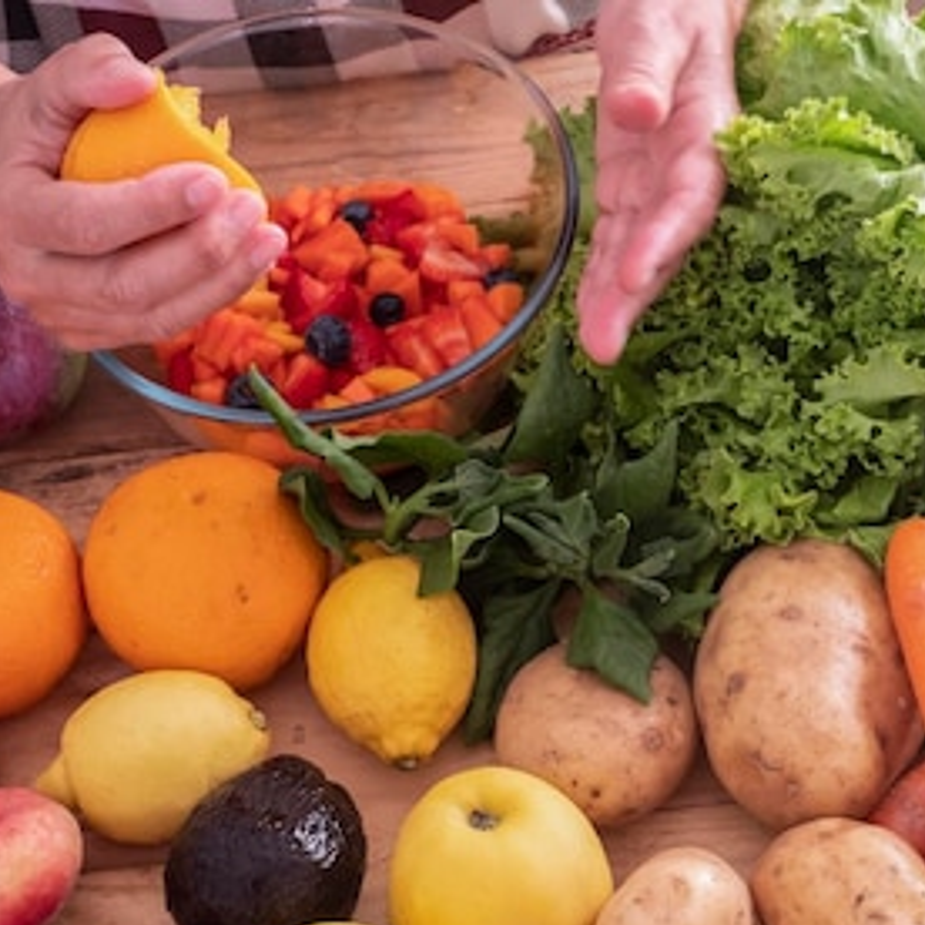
the brown potato at 802,685 observed depth:
102.6 cm
pixel 568,28 compared to pixel 189,631, nearer:
Pixel 189,631
Distance (pixel 631,447, the brown potato at 802,685):
12.6 cm
camera depth of pixel 631,447:
109.6 cm
distance from camera to pixel 604,718:
103.4 cm
pixel 604,718 to pixel 568,28 dist:
34.1 cm
